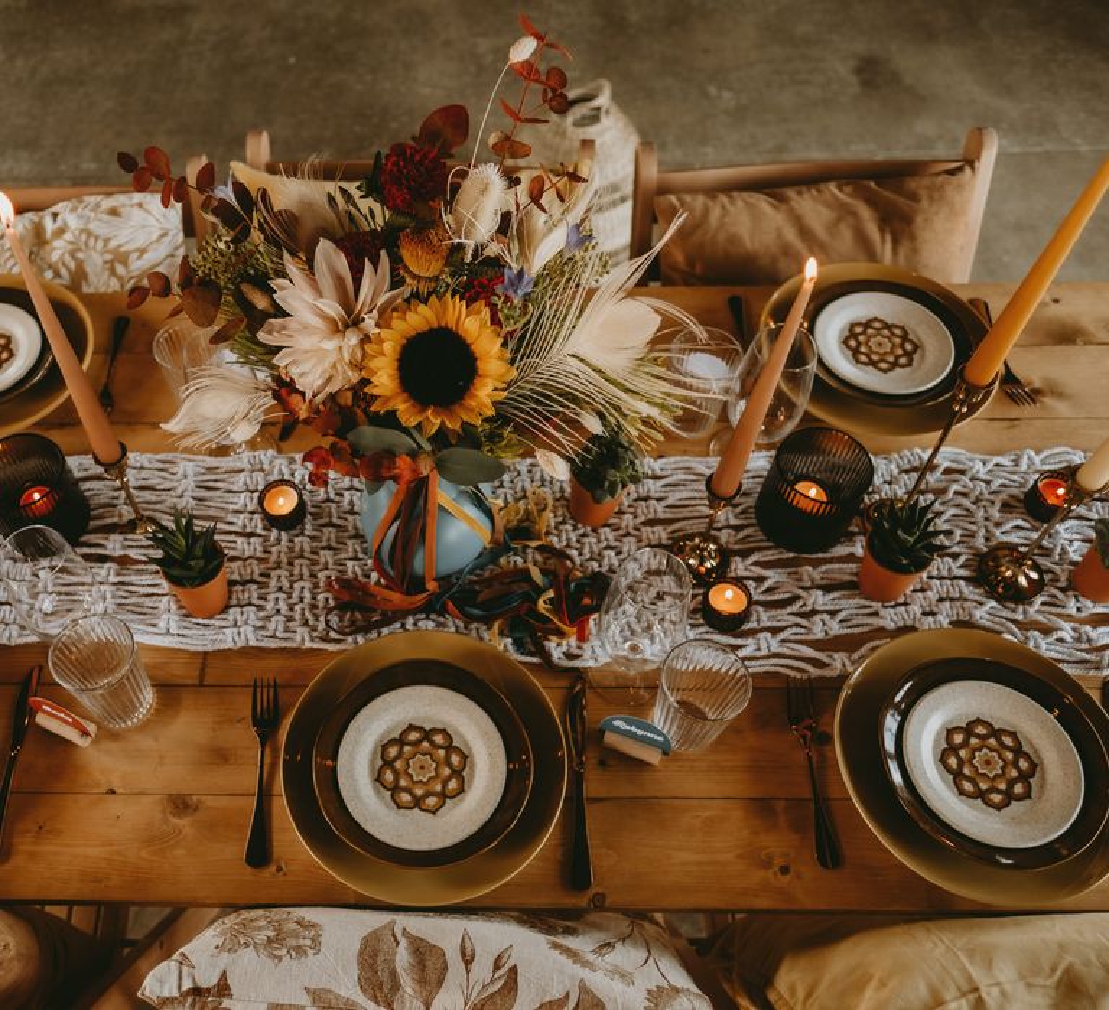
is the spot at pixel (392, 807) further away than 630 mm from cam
Yes
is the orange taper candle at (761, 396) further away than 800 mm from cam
Yes
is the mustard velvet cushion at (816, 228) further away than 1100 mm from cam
Yes
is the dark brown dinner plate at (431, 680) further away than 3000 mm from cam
No
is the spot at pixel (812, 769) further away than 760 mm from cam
Yes
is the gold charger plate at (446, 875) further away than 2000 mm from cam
No
